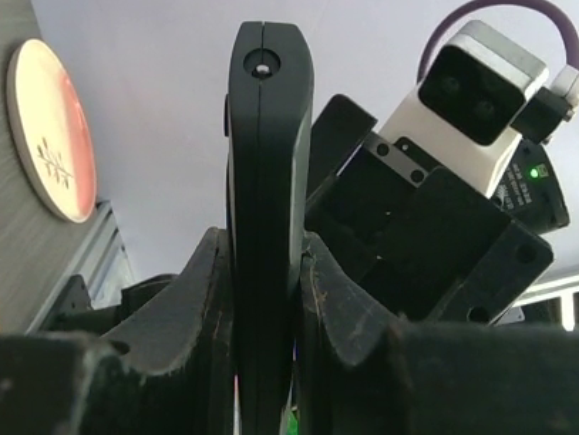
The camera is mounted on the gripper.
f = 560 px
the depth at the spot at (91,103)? 73.7 cm
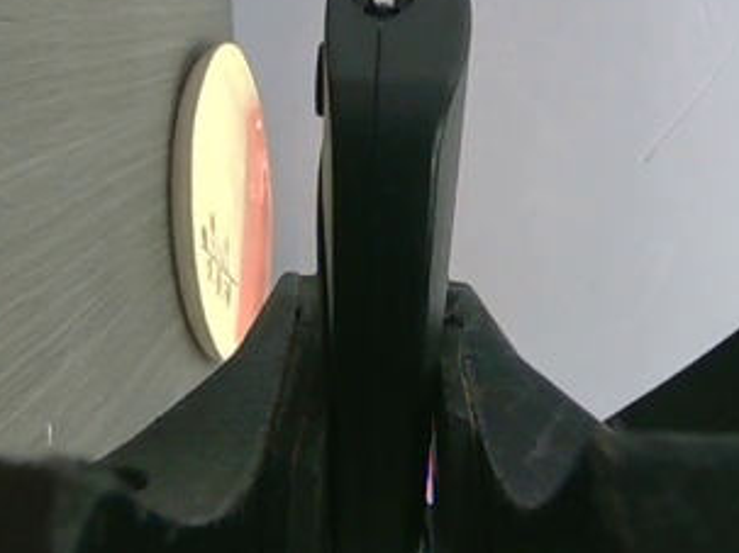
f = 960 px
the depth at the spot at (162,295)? 51.6 cm
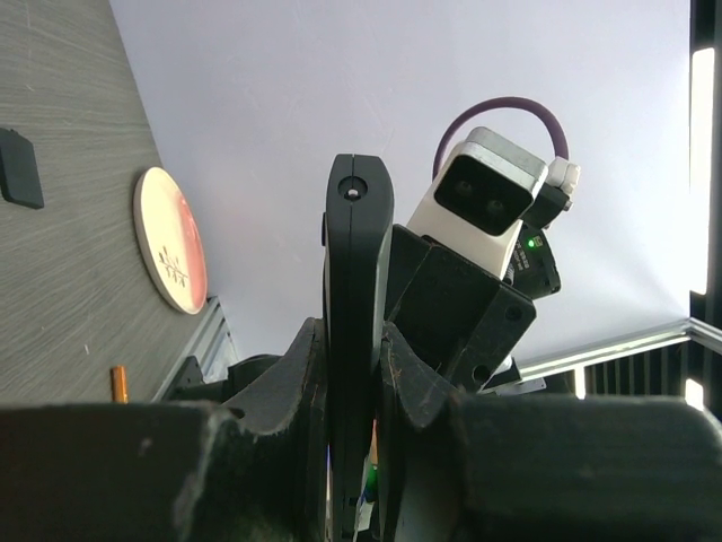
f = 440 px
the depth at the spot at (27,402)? 29.8 cm
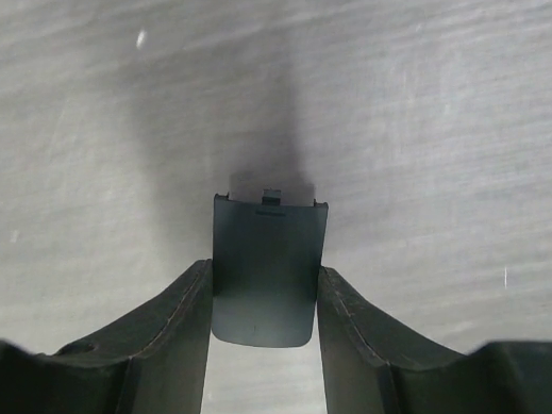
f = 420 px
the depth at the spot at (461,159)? 14.5 cm
